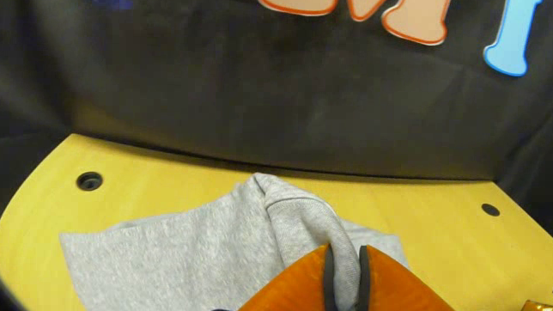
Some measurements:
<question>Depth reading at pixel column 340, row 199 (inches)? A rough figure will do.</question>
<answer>18</answer>
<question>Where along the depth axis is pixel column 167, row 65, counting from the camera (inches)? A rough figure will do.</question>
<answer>15</answer>
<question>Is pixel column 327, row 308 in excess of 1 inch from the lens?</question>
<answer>yes</answer>
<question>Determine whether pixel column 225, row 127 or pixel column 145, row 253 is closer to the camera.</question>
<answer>pixel column 145, row 253</answer>
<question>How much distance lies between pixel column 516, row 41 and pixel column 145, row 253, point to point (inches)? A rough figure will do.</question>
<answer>29</answer>
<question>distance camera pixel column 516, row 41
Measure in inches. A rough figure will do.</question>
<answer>13</answer>
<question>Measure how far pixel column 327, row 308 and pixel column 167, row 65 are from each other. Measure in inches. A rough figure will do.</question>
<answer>16</answer>
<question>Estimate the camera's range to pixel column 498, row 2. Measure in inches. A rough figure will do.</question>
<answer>12</answer>
